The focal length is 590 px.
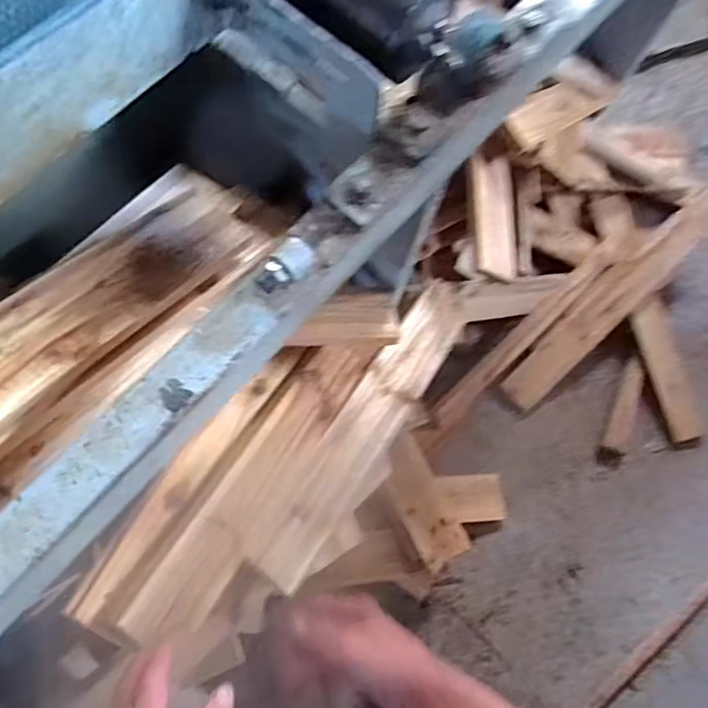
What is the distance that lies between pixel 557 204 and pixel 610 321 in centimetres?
25.5

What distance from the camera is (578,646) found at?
1.062 m

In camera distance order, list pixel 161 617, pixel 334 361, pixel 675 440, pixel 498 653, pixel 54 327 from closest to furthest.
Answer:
pixel 54 327, pixel 161 617, pixel 334 361, pixel 498 653, pixel 675 440

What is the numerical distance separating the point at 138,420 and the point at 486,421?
86.2 centimetres

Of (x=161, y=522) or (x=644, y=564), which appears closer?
(x=161, y=522)

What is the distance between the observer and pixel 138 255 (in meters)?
0.508

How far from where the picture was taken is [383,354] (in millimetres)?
819

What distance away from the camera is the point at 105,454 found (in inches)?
14.68

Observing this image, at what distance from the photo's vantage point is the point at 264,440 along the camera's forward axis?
66.5cm

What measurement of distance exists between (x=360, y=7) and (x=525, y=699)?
1052 mm

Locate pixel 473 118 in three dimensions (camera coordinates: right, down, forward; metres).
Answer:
(0.092, -0.183, 0.451)

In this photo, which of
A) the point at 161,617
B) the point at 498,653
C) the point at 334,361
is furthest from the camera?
the point at 498,653

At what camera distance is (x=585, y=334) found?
116.6cm

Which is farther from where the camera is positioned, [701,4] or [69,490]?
[701,4]

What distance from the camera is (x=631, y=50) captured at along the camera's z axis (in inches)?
41.99

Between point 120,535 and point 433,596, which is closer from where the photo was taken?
point 120,535

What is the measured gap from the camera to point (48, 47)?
35.5 centimetres

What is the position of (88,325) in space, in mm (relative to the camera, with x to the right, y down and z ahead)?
(-212, -23, 466)

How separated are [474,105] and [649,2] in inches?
31.49

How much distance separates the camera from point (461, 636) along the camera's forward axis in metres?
1.039

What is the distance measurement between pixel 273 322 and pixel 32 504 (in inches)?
7.32

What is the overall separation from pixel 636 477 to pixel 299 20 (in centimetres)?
106.2

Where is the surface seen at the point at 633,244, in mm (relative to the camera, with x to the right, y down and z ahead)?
(550, -217, 1169)
